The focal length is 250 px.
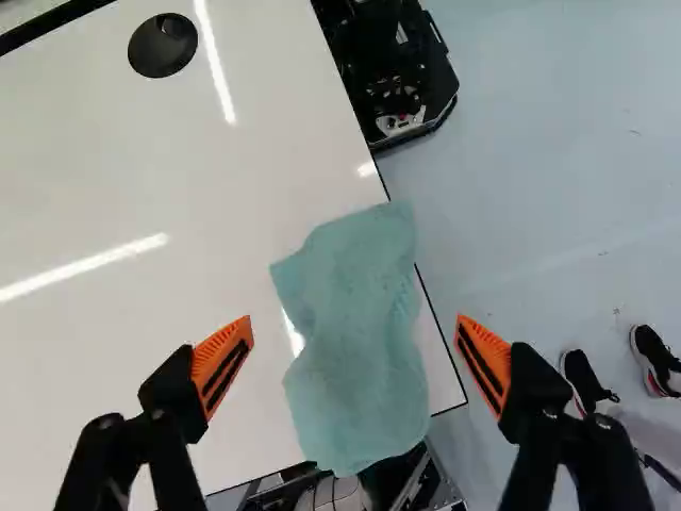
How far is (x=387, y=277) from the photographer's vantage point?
0.224 m

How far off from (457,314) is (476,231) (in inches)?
13.81

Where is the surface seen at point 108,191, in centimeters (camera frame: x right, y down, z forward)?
(-27.4, -8.4, 28.1)

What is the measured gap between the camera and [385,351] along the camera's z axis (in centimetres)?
21.5

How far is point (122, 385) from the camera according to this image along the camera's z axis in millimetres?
261

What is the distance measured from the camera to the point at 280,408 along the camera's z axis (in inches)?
10.15

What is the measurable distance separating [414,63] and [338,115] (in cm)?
92.0

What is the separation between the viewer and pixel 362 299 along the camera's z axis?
8.65 inches

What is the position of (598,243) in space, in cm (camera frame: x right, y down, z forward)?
(103.7, -9.1, 104.4)

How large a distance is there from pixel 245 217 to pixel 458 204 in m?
0.979

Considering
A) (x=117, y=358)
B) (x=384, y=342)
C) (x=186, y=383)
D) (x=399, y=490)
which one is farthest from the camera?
(x=399, y=490)

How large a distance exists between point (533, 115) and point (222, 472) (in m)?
1.513

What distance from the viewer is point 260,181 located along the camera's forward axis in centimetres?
28.0

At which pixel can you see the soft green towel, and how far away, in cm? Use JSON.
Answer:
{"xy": [356, 342], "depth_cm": 21.5}

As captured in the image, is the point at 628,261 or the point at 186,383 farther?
the point at 628,261

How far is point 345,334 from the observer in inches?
8.50

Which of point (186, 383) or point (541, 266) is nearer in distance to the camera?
point (186, 383)

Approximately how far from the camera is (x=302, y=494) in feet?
1.945
